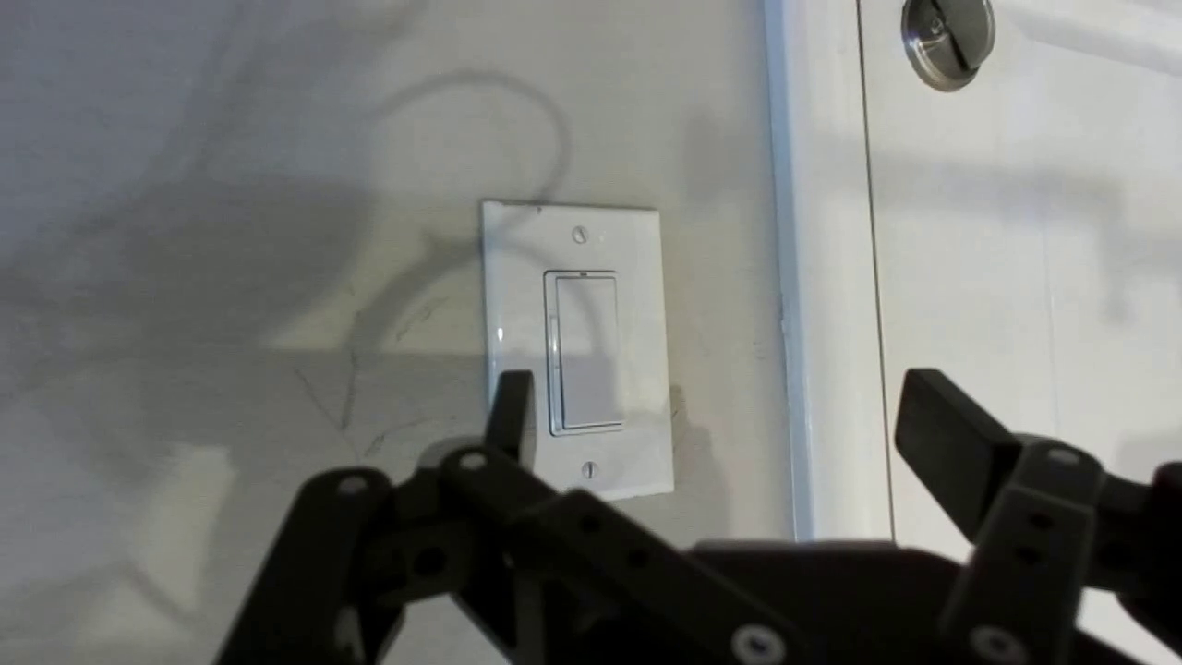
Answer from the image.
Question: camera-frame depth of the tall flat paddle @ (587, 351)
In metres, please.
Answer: Approximately 0.277 m

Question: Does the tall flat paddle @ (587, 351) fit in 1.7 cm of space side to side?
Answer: No

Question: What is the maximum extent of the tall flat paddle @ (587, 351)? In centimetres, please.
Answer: Approximately 6.5 cm

